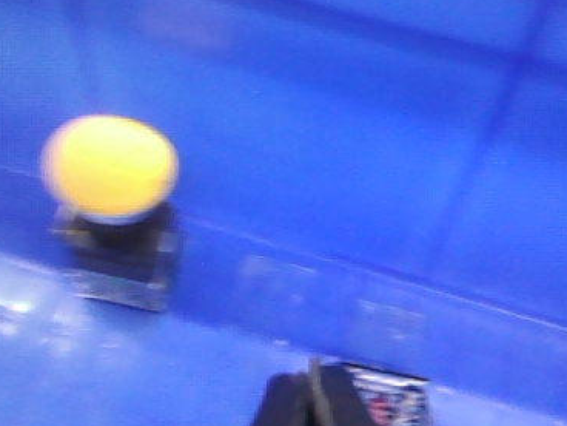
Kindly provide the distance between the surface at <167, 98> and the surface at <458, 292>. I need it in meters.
0.140 meters
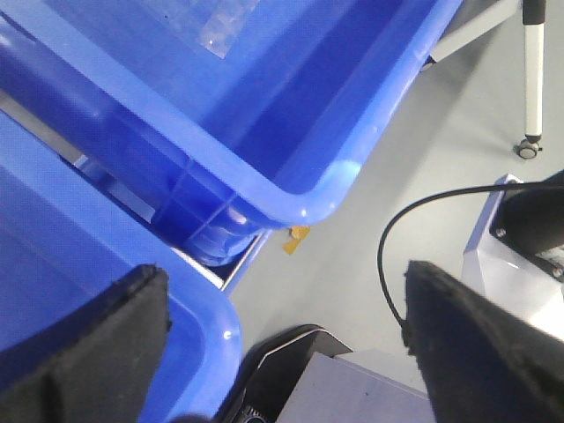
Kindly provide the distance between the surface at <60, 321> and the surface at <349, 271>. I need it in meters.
1.183 meters
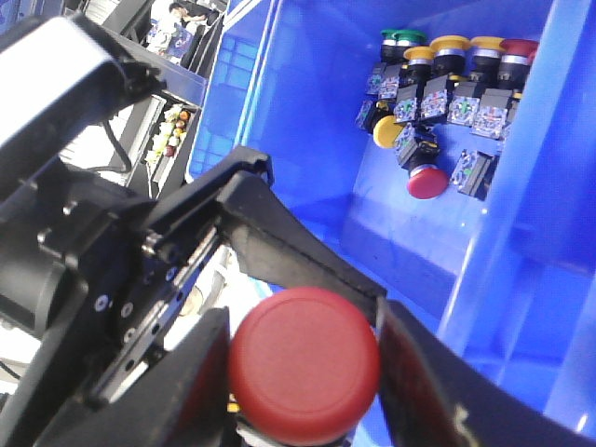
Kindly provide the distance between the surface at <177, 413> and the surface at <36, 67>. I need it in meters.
0.115 meters
